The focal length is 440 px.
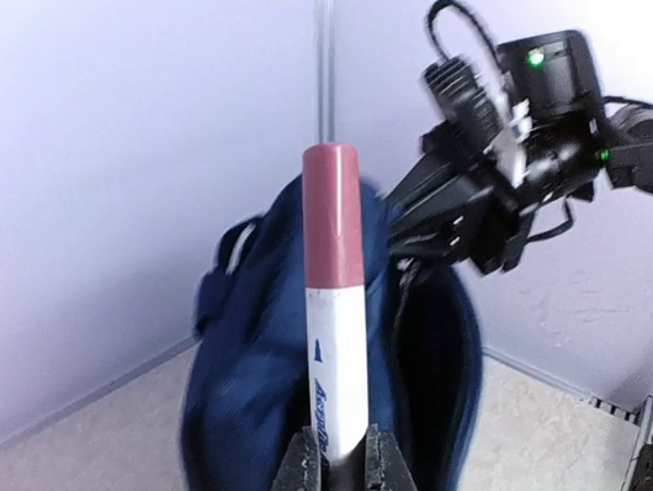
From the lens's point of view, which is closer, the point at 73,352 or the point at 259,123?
the point at 73,352

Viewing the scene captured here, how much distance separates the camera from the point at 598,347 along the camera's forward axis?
2.068 feet

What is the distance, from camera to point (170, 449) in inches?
21.52

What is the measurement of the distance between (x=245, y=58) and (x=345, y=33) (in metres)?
0.203

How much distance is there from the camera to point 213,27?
60.0 centimetres

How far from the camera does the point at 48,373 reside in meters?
0.564

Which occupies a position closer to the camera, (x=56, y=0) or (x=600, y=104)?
(x=600, y=104)

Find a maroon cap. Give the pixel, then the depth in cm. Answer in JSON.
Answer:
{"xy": [333, 221], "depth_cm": 8.9}

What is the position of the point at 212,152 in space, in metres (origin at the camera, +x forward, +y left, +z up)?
(0.683, 0.186, 0.151)

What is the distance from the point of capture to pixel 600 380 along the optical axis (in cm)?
64.5

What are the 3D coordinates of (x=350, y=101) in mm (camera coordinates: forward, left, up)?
(796, -45, 272)

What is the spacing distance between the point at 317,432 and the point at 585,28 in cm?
61.6

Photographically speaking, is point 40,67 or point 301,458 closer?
point 301,458

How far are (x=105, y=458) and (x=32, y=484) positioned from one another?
0.411ft

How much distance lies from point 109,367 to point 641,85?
0.912m

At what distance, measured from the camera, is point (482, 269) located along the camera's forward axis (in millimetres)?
282

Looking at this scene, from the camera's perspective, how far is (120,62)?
20.21 inches

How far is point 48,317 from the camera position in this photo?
1.790 feet
